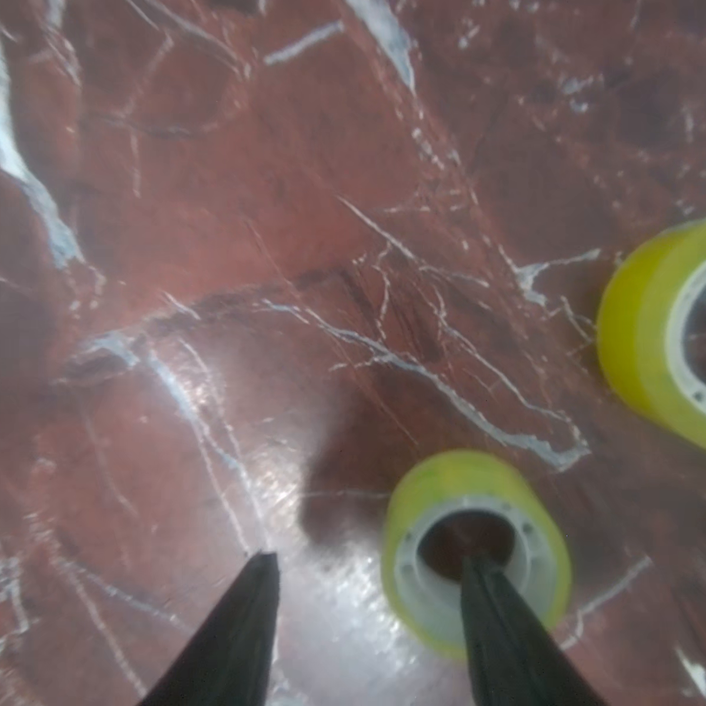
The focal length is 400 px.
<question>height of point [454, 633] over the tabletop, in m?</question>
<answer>around 0.015 metres</answer>
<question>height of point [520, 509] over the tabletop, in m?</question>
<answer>around 0.015 metres</answer>
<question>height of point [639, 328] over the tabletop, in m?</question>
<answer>around 0.017 metres</answer>
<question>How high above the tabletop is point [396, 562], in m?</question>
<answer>around 0.018 metres</answer>
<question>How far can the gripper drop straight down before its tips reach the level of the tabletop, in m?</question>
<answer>around 0.016 metres</answer>
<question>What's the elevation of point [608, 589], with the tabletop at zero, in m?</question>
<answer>around 0.000 metres</answer>
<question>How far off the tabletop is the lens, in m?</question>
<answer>around 0.106 metres</answer>
